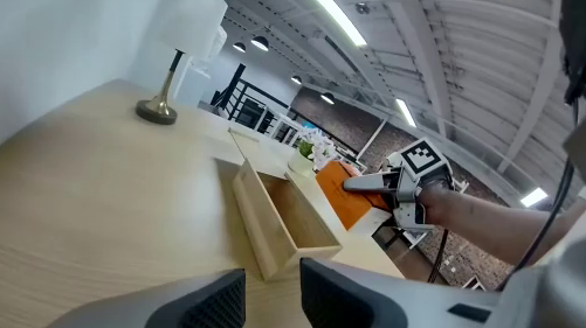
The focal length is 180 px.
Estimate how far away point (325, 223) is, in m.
0.300
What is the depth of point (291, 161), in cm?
75.1
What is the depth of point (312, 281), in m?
0.085
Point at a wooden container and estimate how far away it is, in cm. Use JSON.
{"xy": [285, 230], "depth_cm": 22.8}
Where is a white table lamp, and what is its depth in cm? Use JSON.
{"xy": [190, 29], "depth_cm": 34.3}
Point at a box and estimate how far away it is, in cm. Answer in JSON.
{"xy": [360, 214], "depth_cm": 28.9}
